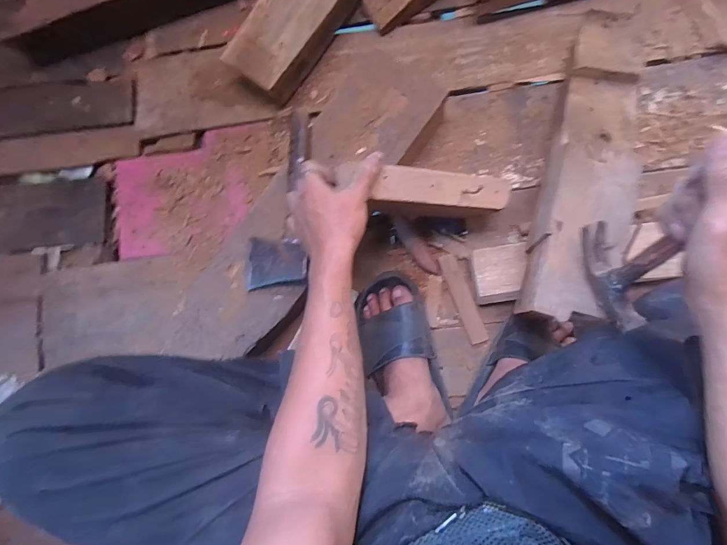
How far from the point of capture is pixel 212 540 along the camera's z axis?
1.201ft

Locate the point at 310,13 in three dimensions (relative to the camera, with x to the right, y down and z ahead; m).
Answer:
(-0.082, -0.410, 0.625)

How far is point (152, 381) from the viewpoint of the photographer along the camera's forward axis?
40.2 cm

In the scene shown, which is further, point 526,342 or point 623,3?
point 623,3

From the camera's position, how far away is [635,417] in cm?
33.7

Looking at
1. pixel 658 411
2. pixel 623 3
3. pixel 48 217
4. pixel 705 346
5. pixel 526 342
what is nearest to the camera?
pixel 705 346

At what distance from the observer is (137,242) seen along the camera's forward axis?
734mm

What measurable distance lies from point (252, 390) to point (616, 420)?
0.353m

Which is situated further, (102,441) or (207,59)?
(207,59)

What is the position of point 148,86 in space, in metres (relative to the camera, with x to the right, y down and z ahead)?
(-0.386, -0.336, 0.731)

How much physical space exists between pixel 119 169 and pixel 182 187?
134 millimetres

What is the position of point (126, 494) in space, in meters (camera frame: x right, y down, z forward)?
(-0.194, 0.182, 0.345)

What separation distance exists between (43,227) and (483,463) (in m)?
0.861

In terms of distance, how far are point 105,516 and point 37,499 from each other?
0.052 m

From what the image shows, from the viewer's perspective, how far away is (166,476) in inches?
13.97

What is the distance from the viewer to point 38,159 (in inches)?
31.12

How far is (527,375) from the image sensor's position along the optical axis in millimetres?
441

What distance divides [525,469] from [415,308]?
30.1cm

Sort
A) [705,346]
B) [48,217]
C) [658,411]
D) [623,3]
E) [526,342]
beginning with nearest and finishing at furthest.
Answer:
1. [705,346]
2. [658,411]
3. [526,342]
4. [623,3]
5. [48,217]

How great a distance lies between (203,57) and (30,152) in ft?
1.265

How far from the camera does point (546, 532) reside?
1.056 feet

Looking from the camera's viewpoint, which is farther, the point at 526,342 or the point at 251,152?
the point at 251,152

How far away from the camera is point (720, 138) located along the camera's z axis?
0.261 m
